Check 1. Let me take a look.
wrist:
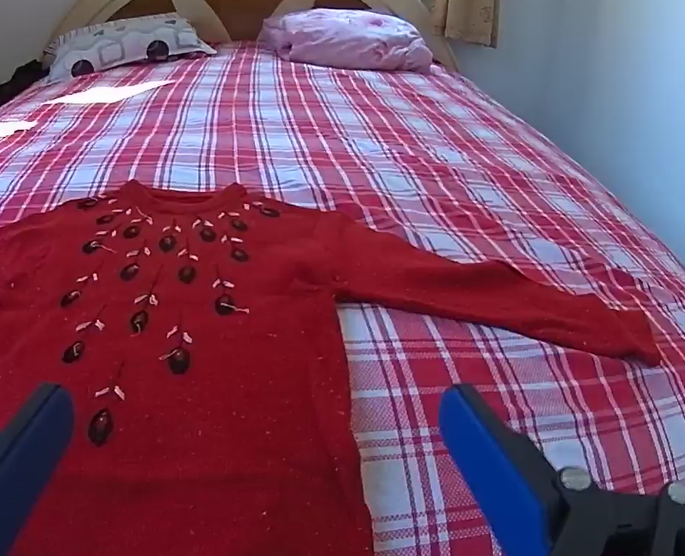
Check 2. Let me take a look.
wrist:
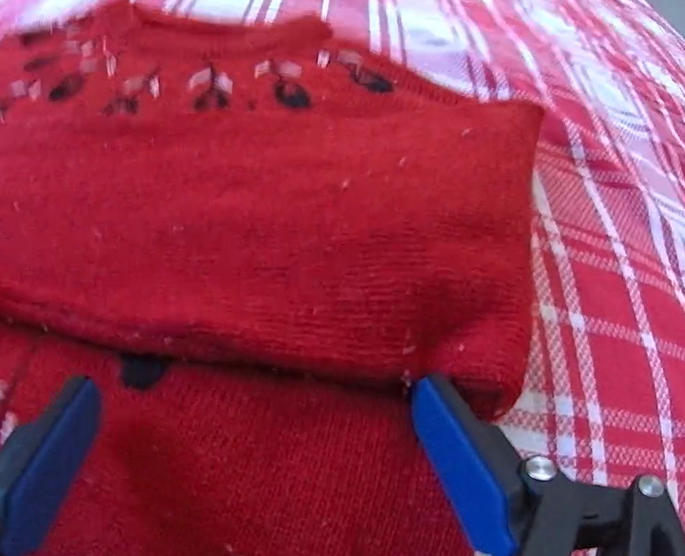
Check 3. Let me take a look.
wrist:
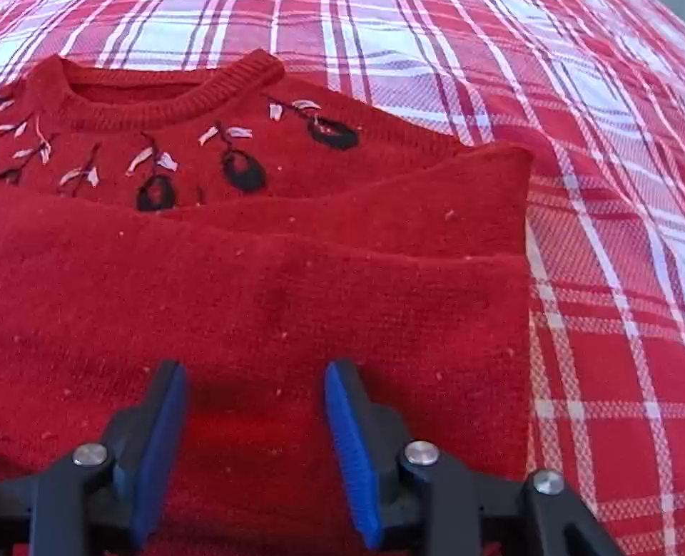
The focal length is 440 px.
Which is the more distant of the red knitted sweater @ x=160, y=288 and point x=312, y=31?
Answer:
point x=312, y=31
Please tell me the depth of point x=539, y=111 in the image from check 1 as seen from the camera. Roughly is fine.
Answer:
roughly 2.09 metres
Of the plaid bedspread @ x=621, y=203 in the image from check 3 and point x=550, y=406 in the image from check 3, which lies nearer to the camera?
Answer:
point x=550, y=406 in the image from check 3
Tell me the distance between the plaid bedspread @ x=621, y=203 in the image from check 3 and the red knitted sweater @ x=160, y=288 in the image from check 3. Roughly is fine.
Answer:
roughly 0.23 metres
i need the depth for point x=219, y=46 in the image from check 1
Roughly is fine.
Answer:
roughly 1.55 metres
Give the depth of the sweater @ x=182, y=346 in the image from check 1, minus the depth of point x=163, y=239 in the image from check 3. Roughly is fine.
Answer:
0.21 metres
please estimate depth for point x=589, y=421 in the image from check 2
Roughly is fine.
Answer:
roughly 0.13 metres
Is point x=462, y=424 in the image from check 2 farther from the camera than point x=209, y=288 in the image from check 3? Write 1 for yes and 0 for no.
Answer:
0
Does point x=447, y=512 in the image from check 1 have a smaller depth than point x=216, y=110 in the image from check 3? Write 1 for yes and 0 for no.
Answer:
0
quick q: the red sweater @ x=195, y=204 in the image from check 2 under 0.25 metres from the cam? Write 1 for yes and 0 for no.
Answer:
1
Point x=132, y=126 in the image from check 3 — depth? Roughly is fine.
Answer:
roughly 0.20 metres
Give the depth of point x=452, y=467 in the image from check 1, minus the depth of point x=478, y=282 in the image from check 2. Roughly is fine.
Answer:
0.17 metres
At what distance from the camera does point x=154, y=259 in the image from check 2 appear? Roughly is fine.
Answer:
roughly 0.13 metres
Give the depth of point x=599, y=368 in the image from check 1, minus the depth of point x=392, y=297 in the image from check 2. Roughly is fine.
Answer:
0.26 metres
